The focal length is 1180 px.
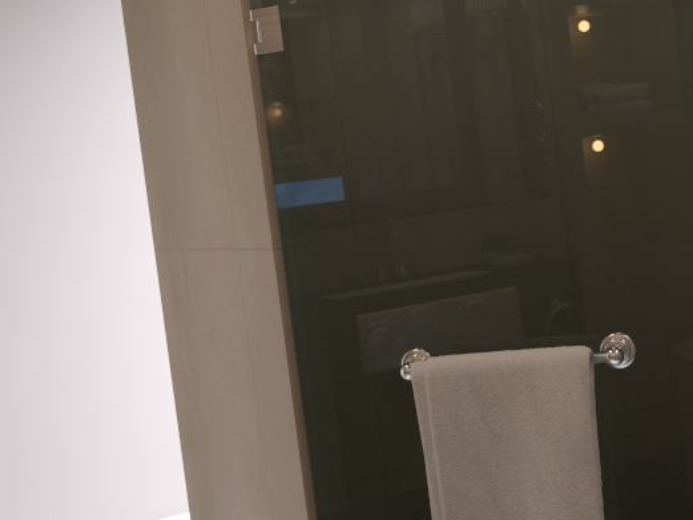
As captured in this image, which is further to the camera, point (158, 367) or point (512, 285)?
point (512, 285)

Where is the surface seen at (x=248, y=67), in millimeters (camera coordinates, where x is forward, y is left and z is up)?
(2148, 178, 350)

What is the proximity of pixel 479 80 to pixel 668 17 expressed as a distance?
89 cm

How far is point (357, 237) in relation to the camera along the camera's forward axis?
17.9 feet

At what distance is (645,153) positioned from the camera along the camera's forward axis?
16.8 feet

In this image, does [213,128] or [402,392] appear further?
[402,392]

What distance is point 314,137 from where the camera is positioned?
556 cm

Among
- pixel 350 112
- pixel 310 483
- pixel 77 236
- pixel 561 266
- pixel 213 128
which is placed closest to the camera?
pixel 310 483

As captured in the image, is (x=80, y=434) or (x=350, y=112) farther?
(x=350, y=112)

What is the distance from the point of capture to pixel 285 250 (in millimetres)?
5196

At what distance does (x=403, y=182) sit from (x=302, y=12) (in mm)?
965

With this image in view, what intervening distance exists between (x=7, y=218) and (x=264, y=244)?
271 centimetres

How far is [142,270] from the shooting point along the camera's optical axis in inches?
192

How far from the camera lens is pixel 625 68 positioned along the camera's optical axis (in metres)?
5.20

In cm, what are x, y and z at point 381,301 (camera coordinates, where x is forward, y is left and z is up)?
(539, -16, -19)

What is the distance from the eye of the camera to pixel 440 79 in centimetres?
543

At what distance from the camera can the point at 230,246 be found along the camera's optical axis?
238 centimetres

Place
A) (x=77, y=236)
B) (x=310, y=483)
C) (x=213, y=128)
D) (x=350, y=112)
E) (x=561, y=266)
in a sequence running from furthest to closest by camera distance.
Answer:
(x=350, y=112)
(x=561, y=266)
(x=77, y=236)
(x=213, y=128)
(x=310, y=483)

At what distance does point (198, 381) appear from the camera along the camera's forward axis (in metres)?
2.71

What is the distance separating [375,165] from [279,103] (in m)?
0.54

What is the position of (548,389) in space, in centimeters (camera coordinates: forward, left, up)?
(191, -33, -21)

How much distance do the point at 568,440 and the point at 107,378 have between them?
3213mm

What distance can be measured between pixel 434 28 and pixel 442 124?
1.50ft
